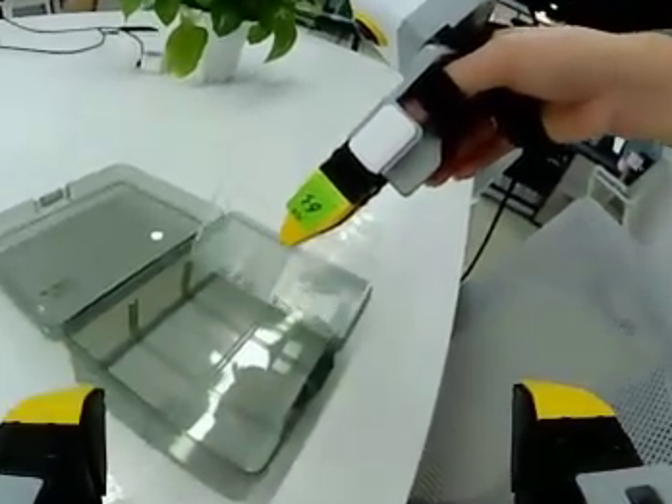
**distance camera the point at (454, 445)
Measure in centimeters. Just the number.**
25.2

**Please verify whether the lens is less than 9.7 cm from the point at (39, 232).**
no

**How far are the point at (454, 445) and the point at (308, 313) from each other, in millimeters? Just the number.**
143

